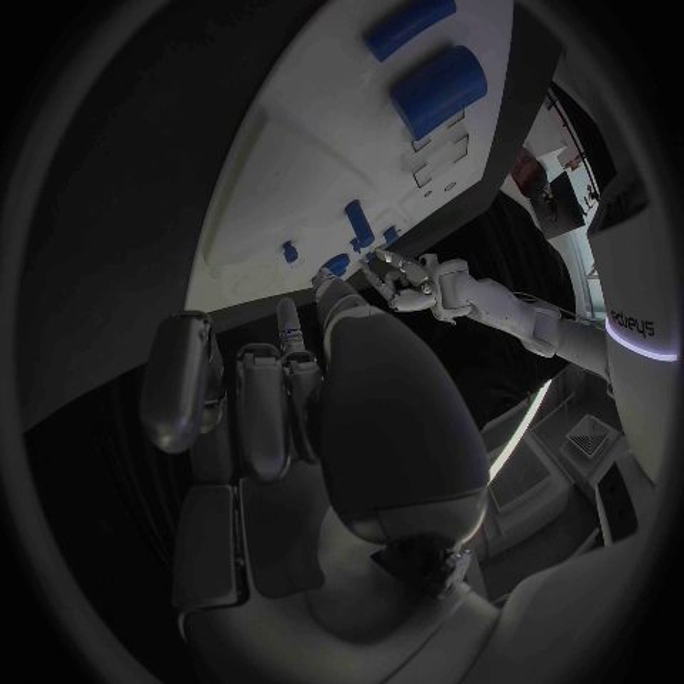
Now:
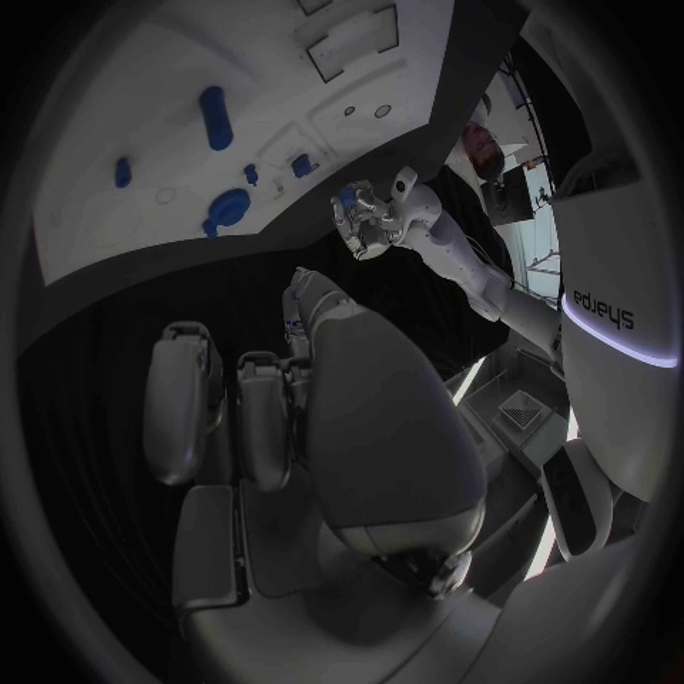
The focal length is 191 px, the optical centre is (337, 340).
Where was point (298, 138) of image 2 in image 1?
[391, 217]
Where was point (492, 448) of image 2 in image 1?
[558, 480]
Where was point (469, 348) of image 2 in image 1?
[534, 371]
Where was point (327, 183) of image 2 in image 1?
[402, 238]
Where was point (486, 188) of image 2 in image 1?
[535, 204]
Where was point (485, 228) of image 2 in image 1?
[540, 246]
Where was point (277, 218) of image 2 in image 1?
[361, 269]
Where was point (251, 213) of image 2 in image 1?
[346, 268]
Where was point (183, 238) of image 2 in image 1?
[296, 290]
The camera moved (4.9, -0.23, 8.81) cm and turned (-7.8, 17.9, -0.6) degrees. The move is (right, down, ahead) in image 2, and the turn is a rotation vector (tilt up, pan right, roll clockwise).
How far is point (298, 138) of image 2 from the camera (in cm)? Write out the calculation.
In image 1: (391, 217)
Lens distortion: too large to triangulate
Depth ≈ 17.3 cm
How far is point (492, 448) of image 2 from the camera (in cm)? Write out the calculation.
In image 1: (558, 480)
Lens distortion: too large to triangulate
Depth ≈ 195.2 cm
